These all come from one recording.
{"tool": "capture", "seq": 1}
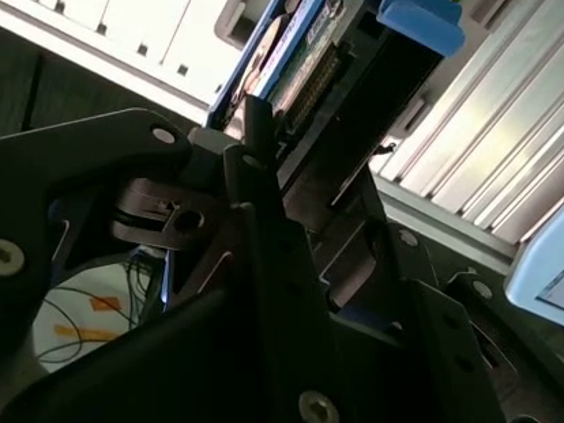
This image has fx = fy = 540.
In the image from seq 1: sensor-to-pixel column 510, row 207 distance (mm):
564
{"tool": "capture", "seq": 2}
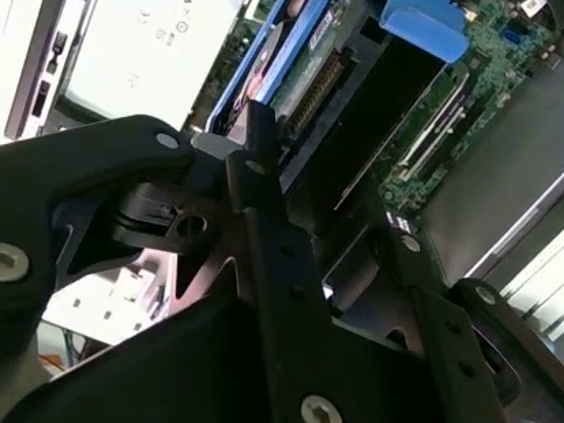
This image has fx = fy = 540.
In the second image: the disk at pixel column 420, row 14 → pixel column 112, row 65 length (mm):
251
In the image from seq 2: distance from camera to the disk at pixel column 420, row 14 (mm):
116
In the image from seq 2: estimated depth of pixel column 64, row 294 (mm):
643
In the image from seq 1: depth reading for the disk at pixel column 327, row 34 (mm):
145
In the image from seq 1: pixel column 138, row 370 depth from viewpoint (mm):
68
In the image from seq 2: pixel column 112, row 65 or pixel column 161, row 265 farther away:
pixel column 161, row 265
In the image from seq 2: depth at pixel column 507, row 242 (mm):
385
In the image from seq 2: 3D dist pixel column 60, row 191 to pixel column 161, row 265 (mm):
534
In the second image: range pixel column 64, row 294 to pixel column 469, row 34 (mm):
524
